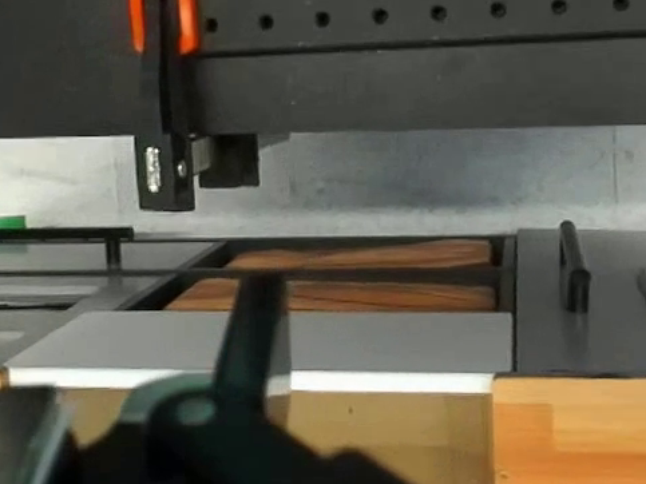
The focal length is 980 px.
Q: Tell me if the point at 229,346 is beyond 3.4in from the camera.
A: yes
Q: Distance from camera: which is greater, the point at 265,233 or the point at 36,344?
A: the point at 265,233
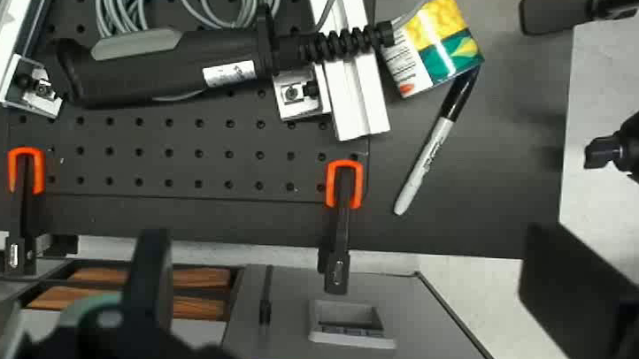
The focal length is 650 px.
Q: Tell me if the point at 357,275 is beyond 100in from the camera.
A: no
Q: Distance from camera: which is greater, the point at 478,282 or the point at 397,29?
A: the point at 478,282
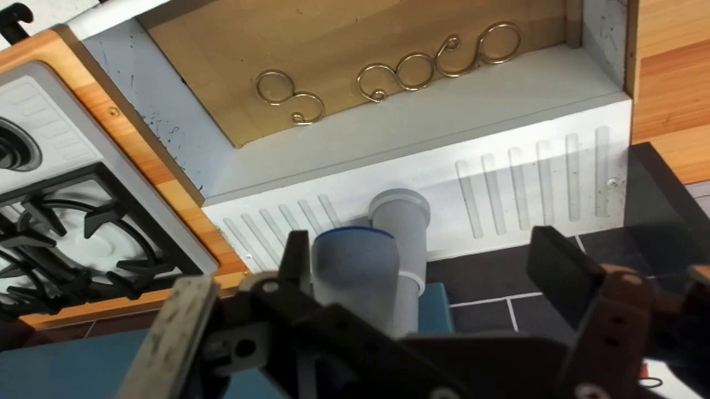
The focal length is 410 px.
Q: Tell me if the point at 436,307 is beyond 30in from the camera.
A: no
Q: Distance from camera: which is greater, the point at 65,131 or the point at 554,266?
A: the point at 65,131
